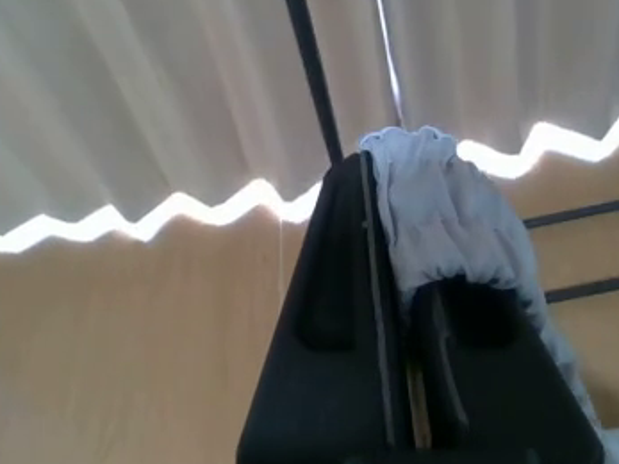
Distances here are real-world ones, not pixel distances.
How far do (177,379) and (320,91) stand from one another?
0.61 meters

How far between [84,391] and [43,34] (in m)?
0.62

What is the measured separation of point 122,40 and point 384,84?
445 mm

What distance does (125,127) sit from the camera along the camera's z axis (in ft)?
3.71

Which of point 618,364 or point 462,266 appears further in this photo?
point 618,364

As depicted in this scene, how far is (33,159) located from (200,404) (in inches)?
22.72

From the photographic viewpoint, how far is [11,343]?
47.30 inches

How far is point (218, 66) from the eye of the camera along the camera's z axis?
1.00 m

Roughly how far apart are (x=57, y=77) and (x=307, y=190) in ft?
1.69

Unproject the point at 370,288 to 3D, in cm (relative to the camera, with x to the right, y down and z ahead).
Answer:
(0.8, 0.7, 7.9)

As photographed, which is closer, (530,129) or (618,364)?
(618,364)

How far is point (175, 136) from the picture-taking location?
1.12 metres

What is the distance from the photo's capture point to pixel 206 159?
1.17m

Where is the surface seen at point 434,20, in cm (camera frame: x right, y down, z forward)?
(20.6, -35.2, 94.3)

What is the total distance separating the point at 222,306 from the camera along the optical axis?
1.13 metres

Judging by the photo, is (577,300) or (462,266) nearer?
(462,266)

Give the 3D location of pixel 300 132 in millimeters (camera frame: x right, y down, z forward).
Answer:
(-17, -193, 1123)

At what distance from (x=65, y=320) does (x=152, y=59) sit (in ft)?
1.84

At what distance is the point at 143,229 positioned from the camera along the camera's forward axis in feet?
4.25

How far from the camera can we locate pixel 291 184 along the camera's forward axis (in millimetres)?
1200

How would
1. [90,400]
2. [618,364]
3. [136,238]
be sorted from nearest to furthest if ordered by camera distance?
[618,364] → [90,400] → [136,238]

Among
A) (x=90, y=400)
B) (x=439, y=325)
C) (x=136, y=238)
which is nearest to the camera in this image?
(x=439, y=325)

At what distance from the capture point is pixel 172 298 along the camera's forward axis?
3.839 ft
